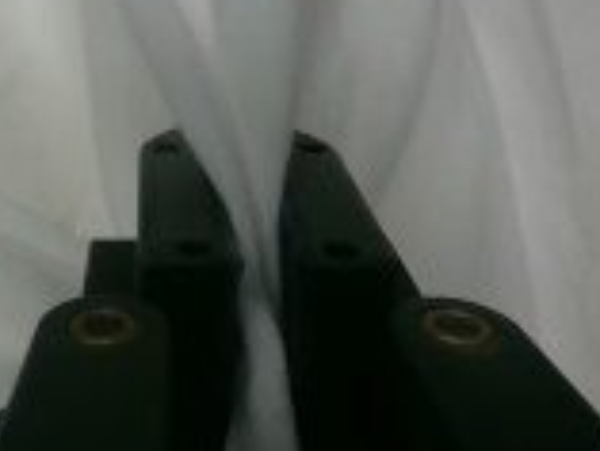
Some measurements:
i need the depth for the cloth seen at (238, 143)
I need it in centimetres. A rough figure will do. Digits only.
11
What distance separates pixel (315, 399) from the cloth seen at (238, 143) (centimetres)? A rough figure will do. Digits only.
4
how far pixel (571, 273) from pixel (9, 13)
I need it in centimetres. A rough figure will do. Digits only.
13
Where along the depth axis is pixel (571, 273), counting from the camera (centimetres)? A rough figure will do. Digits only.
17
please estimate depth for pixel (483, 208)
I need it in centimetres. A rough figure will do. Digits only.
18
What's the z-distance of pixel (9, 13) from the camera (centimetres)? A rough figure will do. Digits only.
18
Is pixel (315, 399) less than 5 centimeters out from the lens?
nope
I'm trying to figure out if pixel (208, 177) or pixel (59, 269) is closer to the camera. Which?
pixel (208, 177)
